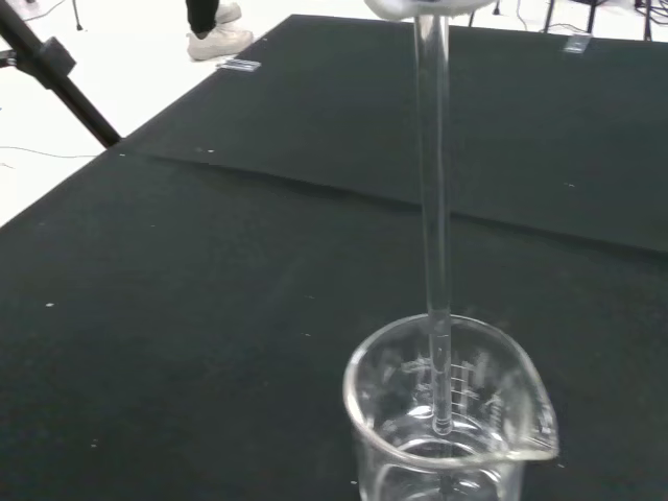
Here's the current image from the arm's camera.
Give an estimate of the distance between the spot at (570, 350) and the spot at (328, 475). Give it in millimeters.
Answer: 149
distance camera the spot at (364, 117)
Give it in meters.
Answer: 0.573
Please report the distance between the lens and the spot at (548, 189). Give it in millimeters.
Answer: 466
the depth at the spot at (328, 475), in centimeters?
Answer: 30.9
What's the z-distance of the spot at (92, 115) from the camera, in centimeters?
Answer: 58.6
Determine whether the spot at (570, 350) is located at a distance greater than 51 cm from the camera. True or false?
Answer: False.
